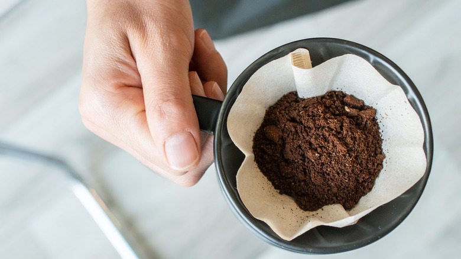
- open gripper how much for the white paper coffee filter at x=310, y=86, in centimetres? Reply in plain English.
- Width-wise, the white paper coffee filter at x=310, y=86 comes in at 9.6 cm.
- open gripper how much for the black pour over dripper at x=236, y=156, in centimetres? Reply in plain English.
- Width-wise, the black pour over dripper at x=236, y=156 comes in at 11.2 cm.
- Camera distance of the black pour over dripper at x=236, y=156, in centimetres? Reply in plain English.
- The black pour over dripper at x=236, y=156 lies at roughly 24.4 cm from the camera.
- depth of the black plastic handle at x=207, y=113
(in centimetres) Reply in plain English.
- The black plastic handle at x=207, y=113 is at a depth of 24.6 cm.
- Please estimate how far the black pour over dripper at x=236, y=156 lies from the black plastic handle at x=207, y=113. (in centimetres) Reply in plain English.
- The distance of the black pour over dripper at x=236, y=156 from the black plastic handle at x=207, y=113 is about 2.8 cm.
